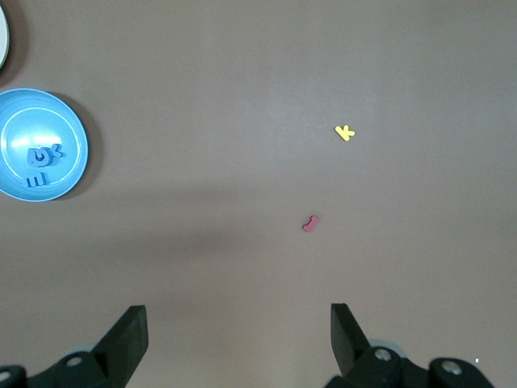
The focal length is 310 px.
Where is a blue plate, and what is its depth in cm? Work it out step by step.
Location: (44, 141)
Edges: (44, 91), (44, 200)
Size in the image = 200 − 91 = 109 px
Physical size ≈ 19.1 cm
Distance from the camera = focal length × physical size ÷ size in the image = 310 × 19.1 ÷ 109 = 54.3 cm
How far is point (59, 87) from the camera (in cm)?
55.5
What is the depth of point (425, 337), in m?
0.645
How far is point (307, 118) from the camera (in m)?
0.576
